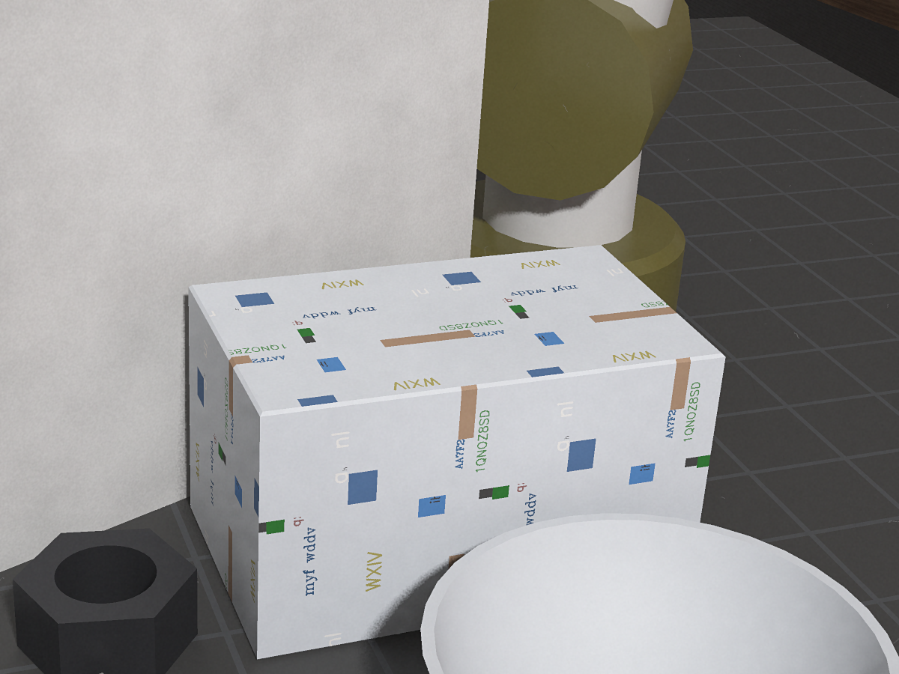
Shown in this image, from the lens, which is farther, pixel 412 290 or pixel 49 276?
pixel 412 290

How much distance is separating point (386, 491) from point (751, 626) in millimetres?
96

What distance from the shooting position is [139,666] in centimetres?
39.3

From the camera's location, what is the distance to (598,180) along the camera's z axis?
0.538 meters

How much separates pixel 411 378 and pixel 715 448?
15.6 centimetres

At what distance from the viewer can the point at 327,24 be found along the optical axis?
44.4cm

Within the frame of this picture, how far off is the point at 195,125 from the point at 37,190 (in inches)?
1.88

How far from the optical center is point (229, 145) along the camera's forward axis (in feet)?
1.430

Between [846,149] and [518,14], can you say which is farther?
[846,149]

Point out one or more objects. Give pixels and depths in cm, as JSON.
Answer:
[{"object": "nut", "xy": [110, 627], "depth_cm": 38.7}]

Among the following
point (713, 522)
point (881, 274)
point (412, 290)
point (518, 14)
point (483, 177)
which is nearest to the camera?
point (412, 290)

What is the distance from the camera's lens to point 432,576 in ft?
1.364

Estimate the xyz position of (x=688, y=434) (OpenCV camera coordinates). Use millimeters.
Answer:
(62, 25, 426)

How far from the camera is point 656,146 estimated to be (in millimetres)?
771

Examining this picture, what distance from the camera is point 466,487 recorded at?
1.336ft

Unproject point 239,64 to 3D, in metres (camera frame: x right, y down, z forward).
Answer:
(-0.055, -0.071, 0.428)

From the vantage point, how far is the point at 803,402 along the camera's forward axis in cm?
54.9

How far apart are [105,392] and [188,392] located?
0.028m
